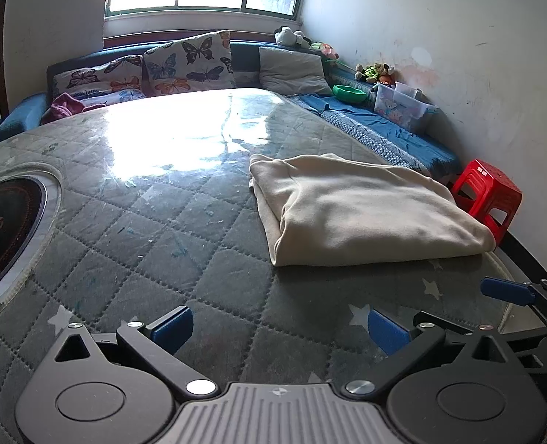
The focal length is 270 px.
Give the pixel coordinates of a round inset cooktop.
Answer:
(11, 223)

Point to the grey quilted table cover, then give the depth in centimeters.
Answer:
(162, 241), 23.1 centimeters

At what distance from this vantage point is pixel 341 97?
1974 mm

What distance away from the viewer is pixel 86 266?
0.636ft

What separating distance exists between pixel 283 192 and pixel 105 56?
1919 millimetres

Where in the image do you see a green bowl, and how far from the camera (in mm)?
(349, 93), 1928 mm

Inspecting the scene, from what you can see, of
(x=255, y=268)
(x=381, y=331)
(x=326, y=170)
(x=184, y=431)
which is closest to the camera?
(x=184, y=431)

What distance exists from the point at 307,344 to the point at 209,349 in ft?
0.23

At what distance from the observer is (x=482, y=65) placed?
1.27 meters

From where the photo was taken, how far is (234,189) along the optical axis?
11.88 inches

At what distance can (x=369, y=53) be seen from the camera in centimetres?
206.7

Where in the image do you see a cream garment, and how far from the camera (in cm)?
(359,209), 27.1 cm

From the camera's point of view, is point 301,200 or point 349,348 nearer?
point 349,348

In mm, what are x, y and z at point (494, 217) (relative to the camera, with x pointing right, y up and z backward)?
(1326, 58, -1247)

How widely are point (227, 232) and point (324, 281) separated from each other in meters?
0.10

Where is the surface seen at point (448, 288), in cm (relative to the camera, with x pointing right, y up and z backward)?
(18.2, -6.7, -23.7)

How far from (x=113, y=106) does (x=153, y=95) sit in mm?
1289

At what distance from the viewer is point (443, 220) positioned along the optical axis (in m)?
0.29

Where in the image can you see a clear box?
(402, 103)

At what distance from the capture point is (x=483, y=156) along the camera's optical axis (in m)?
1.51

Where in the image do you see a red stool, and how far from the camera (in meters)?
(488, 197), 1.073 meters

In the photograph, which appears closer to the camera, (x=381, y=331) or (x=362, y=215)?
(x=381, y=331)

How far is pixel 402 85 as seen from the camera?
1.71 m
